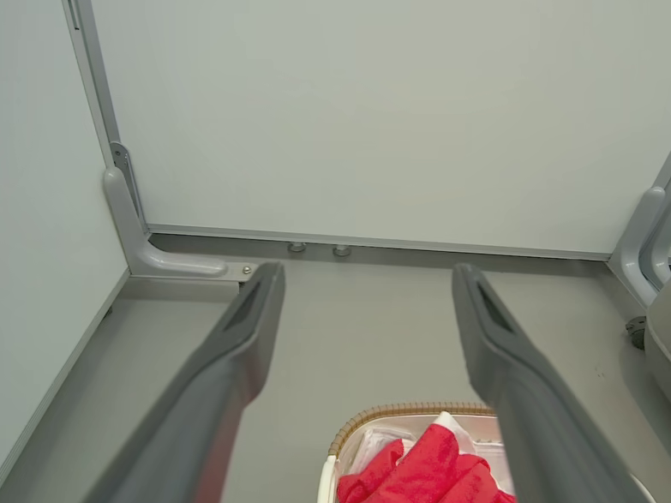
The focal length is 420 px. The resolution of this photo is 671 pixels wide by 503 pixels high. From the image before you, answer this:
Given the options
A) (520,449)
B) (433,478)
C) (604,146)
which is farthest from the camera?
(604,146)

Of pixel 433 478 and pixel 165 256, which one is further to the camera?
pixel 165 256

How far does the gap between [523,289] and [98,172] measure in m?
0.781

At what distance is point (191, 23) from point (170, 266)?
0.369 meters

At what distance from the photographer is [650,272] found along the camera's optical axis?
0.807m

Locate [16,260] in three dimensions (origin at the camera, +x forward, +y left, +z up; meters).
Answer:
(0.441, 0.331, -0.009)

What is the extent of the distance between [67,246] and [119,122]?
10.17 inches

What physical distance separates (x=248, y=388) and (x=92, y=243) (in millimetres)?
599

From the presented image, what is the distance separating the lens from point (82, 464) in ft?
1.726

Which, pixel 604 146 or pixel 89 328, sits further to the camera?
pixel 604 146

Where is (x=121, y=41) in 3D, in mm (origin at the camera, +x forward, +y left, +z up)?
(616, 312, 307)

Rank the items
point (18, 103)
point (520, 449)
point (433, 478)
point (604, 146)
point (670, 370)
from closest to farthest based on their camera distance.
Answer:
1. point (520, 449)
2. point (433, 478)
3. point (18, 103)
4. point (670, 370)
5. point (604, 146)

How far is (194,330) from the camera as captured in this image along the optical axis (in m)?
0.710

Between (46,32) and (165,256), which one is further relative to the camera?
(165,256)

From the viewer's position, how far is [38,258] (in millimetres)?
477

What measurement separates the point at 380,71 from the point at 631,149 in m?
0.466

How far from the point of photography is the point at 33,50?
0.442 meters

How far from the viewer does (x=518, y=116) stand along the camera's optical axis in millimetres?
673

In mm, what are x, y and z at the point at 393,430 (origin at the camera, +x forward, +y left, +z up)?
(448, -64, -194)

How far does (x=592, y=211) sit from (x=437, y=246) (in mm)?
302

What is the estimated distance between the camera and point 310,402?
2.009 feet

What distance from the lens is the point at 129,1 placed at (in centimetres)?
58.4

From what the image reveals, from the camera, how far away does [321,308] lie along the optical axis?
2.525 feet
